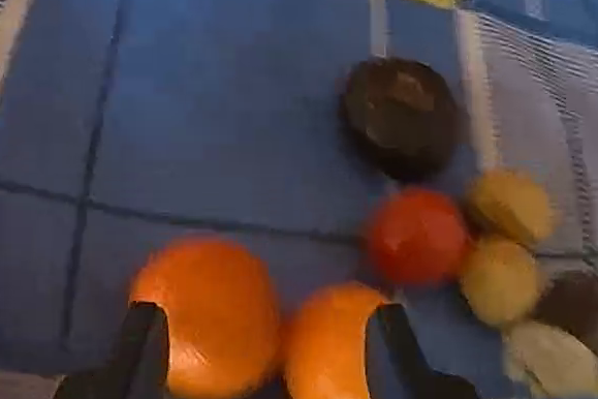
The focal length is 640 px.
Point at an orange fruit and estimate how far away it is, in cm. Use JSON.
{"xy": [214, 293], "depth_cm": 14.0}
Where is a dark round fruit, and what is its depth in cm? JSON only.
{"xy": [398, 101], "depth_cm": 20.0}
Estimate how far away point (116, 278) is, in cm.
16.9
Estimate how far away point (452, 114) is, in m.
0.205
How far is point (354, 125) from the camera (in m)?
0.199
